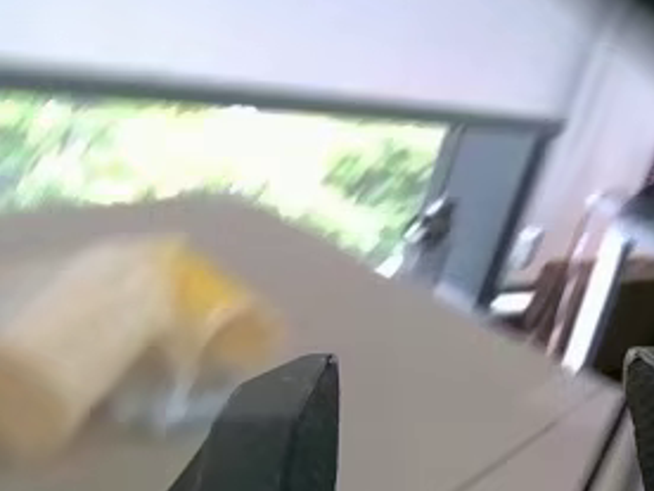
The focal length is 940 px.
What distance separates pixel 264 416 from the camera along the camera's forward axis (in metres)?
0.081

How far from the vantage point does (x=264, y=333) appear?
482mm

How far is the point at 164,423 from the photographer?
409 millimetres

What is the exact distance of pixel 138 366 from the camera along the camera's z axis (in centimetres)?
44.1

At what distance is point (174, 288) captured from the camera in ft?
1.450

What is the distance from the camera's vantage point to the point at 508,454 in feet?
1.555

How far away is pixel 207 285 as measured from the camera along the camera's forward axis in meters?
0.468
